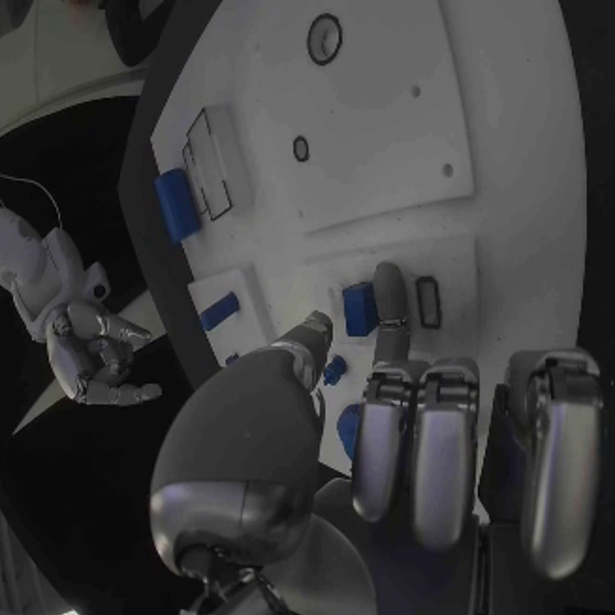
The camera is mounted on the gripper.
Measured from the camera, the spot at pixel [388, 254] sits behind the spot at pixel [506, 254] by 3.6 centimeters.
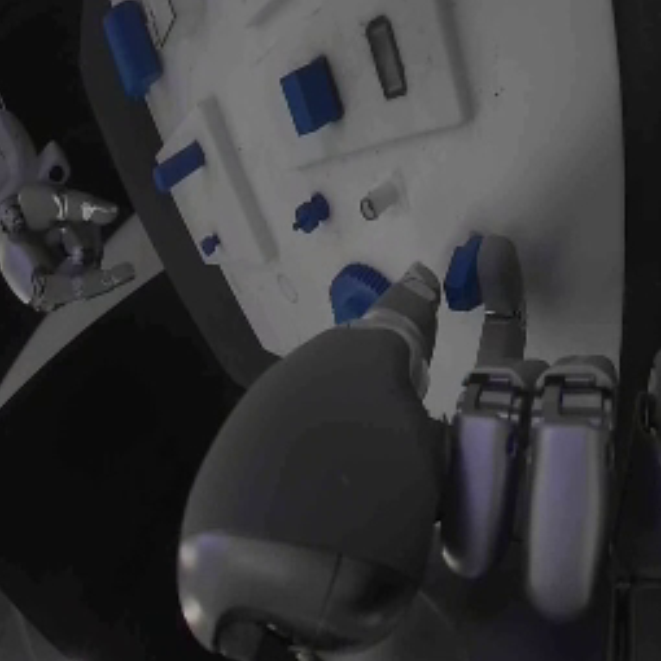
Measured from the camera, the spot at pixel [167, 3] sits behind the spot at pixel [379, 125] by 4.3 centimeters.
